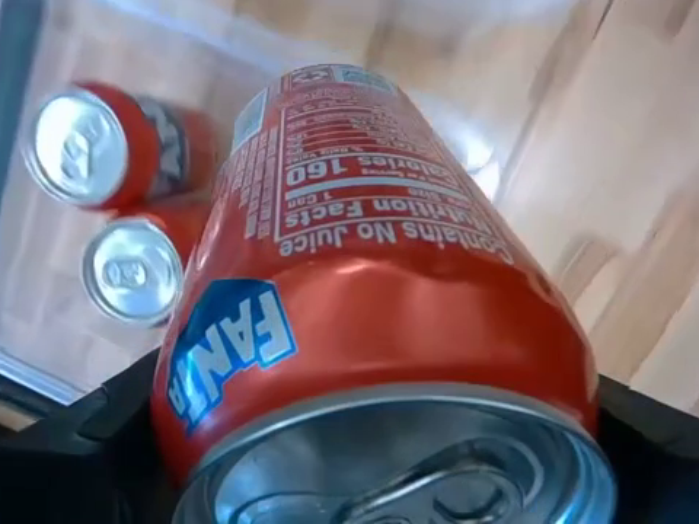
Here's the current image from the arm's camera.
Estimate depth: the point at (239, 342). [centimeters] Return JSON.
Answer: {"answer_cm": 6.1}
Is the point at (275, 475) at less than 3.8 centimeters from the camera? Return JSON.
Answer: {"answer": false}
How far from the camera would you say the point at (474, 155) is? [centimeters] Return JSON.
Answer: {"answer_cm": 32.8}
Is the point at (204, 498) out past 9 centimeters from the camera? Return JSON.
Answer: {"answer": false}
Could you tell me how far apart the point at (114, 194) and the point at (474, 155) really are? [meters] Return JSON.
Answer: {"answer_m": 0.229}
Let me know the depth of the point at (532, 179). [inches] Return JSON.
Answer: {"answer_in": 12.9}
